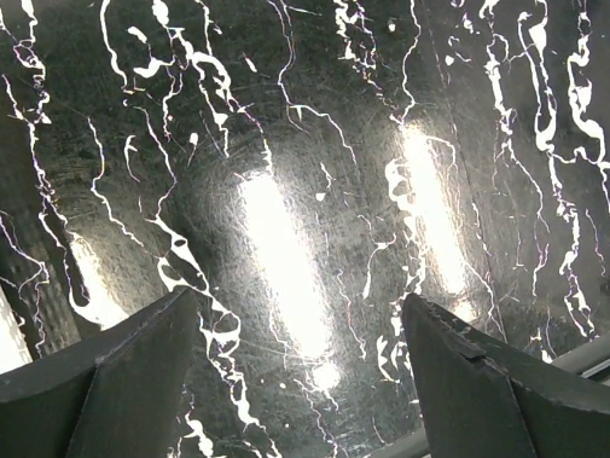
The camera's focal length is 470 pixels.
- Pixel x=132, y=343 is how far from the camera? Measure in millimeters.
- 97 millimeters.
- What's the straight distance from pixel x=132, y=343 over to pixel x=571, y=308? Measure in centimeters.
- 39.3 centimeters.
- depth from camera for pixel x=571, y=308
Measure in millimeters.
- 389 millimeters.
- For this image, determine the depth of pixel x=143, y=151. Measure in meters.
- 0.288 meters.
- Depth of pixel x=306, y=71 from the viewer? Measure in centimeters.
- 31.1 centimeters.
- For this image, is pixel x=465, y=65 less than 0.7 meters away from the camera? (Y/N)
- Y.
